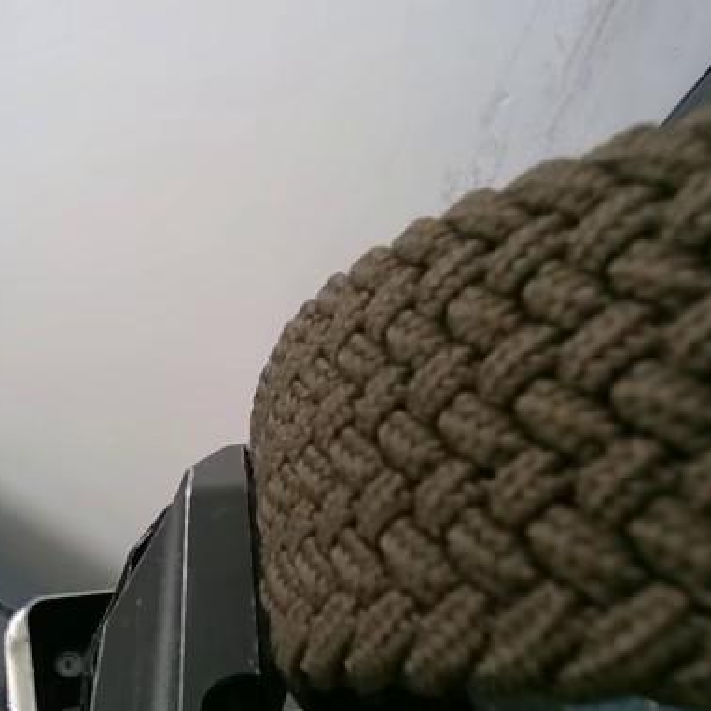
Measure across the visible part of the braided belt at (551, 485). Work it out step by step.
Physical size ≈ 4.2 cm
Opposite edges: (551, 161), (551, 691)
Apparent size = 691 − 161 = 530 px
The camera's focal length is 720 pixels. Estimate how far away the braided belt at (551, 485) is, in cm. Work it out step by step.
Distance = focal length × physical size ÷ apparent size = 720 × 4.2 ÷ 530 = 5.7 cm
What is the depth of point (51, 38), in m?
0.671
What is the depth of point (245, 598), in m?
0.066
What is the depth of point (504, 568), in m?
0.054
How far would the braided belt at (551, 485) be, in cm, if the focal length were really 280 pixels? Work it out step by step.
Distance = focal length × physical size ÷ apparent size = 280 × 4.2 ÷ 530 = 2.2 cm
